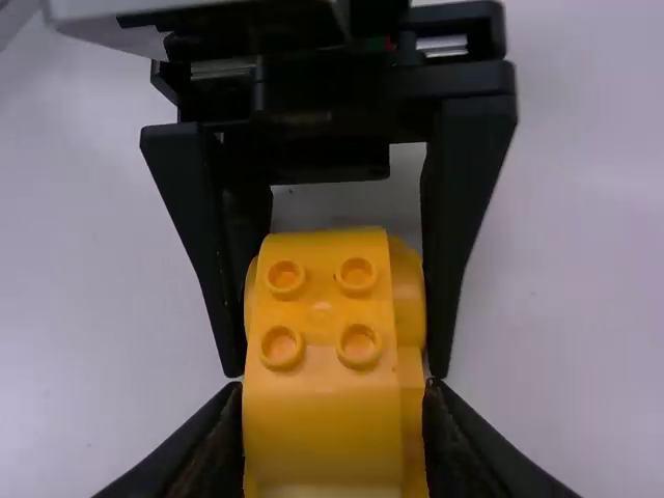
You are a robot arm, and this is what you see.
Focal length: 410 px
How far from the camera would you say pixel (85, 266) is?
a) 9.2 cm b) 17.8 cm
b
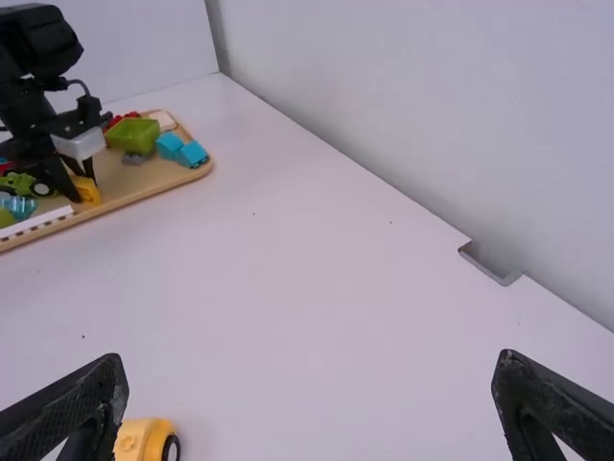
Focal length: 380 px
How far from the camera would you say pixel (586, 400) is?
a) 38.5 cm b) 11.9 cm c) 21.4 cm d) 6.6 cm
d
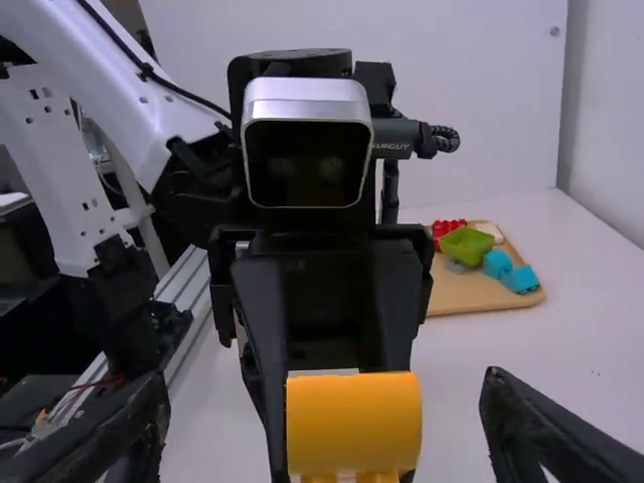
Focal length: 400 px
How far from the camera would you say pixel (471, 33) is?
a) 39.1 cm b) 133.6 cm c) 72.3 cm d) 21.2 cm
c
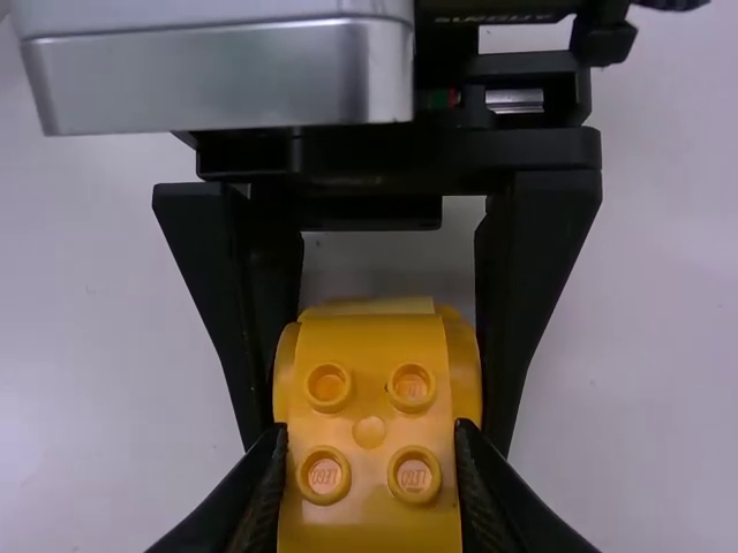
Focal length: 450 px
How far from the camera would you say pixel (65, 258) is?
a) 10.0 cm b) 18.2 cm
b
